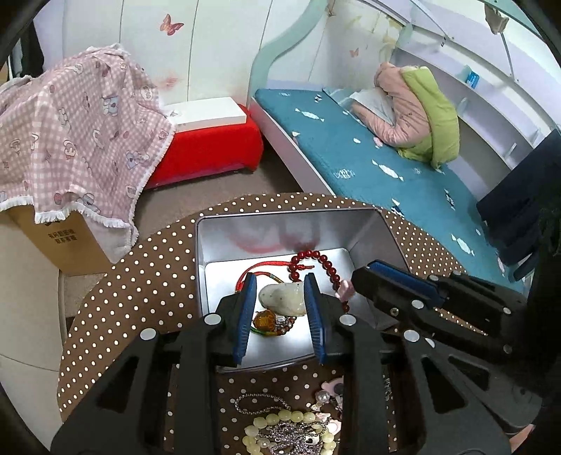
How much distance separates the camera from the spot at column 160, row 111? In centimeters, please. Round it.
79 cm
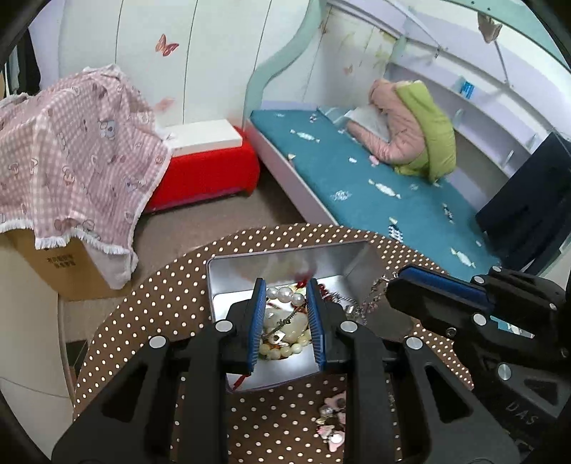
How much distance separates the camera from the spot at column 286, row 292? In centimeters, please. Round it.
19 cm
